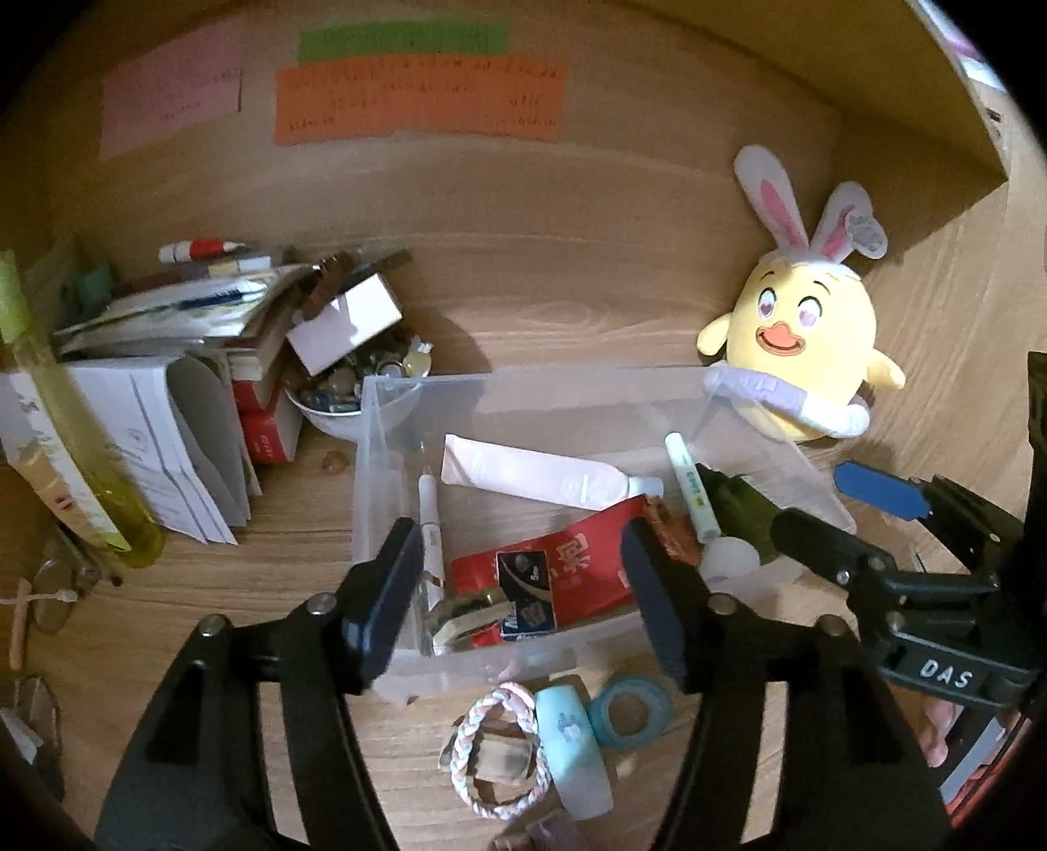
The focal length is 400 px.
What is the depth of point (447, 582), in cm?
20.1
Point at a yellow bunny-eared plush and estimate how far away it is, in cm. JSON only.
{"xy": [801, 323], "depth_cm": 26.7}
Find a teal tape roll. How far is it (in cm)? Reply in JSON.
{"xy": [645, 689], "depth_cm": 15.8}
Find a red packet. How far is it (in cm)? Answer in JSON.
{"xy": [583, 554], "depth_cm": 21.5}
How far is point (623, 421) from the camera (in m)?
0.288
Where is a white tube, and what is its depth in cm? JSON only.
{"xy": [576, 483], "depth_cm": 25.4}
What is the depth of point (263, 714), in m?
0.130
